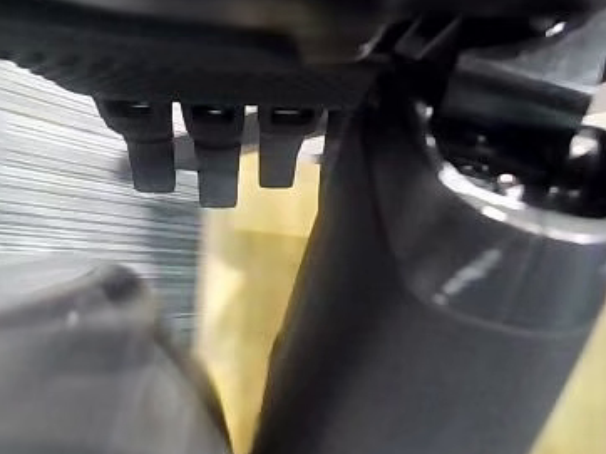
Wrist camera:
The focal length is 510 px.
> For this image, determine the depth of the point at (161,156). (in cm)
15.6 centimeters
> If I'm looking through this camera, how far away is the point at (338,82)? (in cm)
7.7 centimeters
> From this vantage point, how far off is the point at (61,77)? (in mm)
77 millimeters
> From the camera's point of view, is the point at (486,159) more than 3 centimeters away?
Yep
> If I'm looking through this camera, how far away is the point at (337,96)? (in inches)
3.2 inches
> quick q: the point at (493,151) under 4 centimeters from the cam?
Nope
